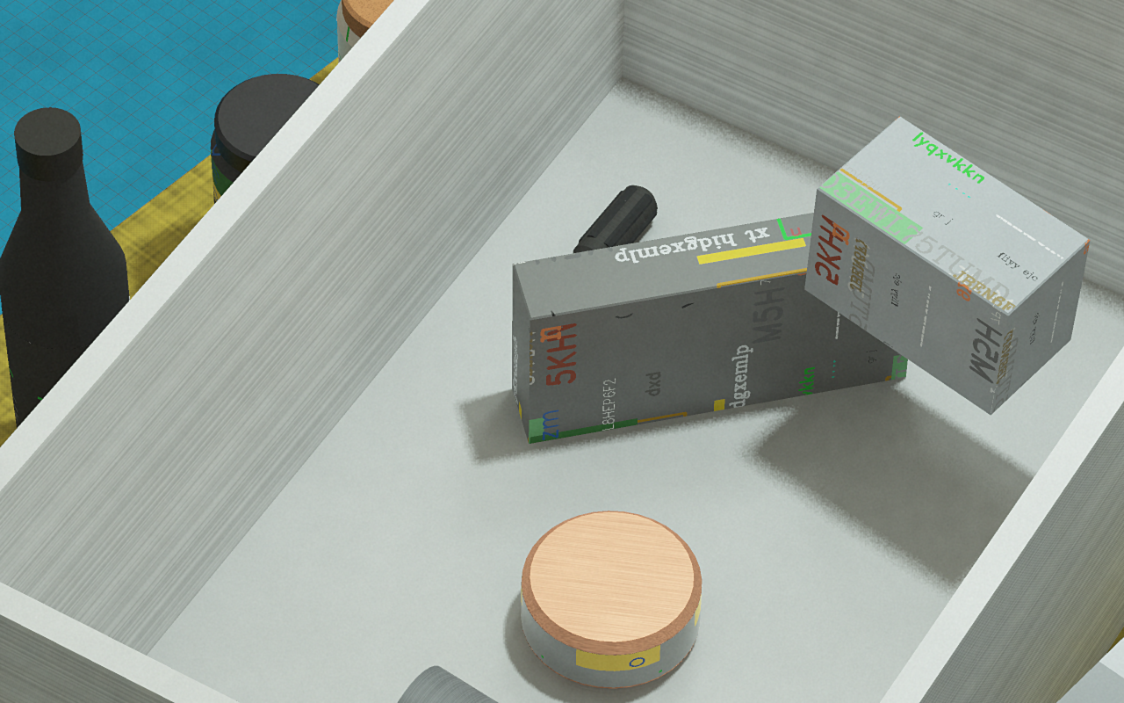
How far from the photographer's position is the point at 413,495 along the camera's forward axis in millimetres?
2228

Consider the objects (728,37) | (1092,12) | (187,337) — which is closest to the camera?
(187,337)

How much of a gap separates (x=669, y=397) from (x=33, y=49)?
5.129 ft

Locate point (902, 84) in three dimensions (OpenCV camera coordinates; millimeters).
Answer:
(171, -134, 2299)

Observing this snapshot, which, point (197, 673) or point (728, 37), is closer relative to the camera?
point (197, 673)

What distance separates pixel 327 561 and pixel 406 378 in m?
0.12

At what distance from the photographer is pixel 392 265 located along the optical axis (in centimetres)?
223.6

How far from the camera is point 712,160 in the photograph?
7.792 ft

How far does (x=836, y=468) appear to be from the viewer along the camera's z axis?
2.24 metres

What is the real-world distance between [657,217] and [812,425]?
157 mm

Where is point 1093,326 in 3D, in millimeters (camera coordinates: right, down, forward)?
(267, -13, 2304)

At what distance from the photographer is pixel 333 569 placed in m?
2.20

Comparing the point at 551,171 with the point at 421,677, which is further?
the point at 551,171

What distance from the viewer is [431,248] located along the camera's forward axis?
89.49 inches

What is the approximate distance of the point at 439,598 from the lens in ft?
7.17

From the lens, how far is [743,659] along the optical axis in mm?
2166

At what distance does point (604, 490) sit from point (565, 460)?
0.088ft

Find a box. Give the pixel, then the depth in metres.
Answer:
(945, 264), 2.106 metres
